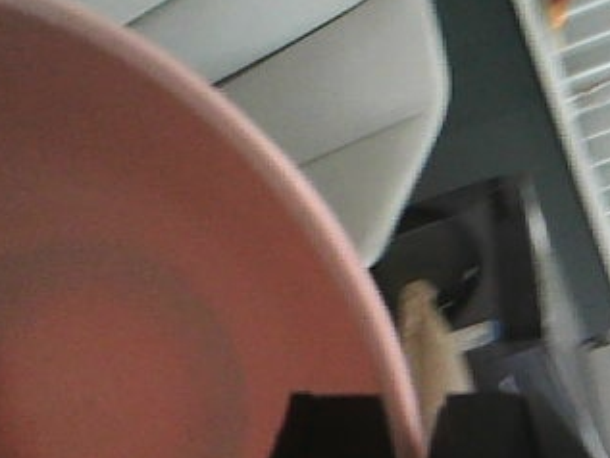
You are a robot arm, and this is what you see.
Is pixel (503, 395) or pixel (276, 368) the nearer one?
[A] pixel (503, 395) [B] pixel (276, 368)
[A]
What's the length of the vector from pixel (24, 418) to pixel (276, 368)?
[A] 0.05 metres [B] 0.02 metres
[A]
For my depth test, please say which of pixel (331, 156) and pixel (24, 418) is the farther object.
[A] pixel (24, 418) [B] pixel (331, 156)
[B]
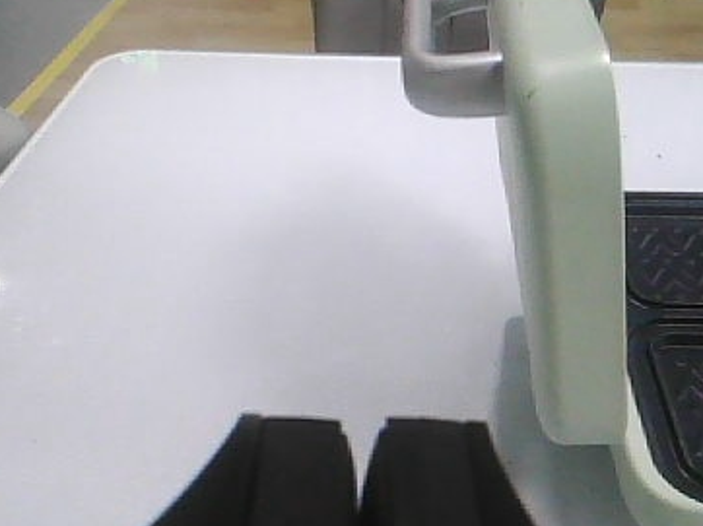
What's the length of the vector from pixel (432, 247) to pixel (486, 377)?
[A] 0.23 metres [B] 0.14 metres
[B]
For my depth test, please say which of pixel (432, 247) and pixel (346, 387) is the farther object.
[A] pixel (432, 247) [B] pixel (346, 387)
[A]
